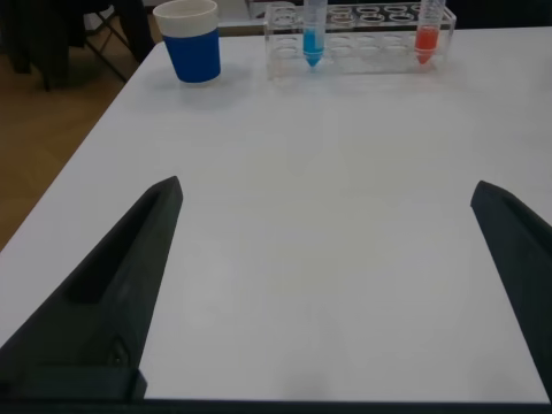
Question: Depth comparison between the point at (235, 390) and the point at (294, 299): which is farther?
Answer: the point at (294, 299)

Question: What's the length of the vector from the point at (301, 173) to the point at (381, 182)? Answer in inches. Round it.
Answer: approx. 3 inches

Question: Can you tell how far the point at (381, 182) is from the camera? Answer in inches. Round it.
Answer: approx. 13 inches

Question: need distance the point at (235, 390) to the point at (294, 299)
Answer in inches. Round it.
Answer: approx. 3 inches

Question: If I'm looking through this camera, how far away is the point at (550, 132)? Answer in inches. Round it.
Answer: approx. 15 inches

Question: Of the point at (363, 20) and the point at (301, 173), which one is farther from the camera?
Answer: the point at (363, 20)

